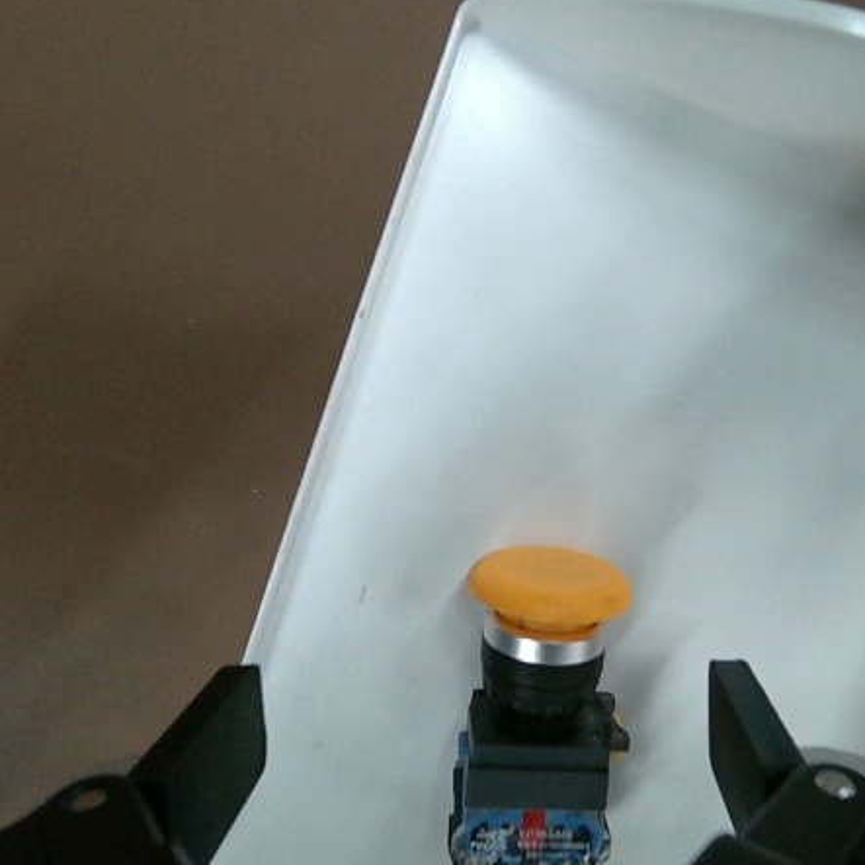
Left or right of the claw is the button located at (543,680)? right
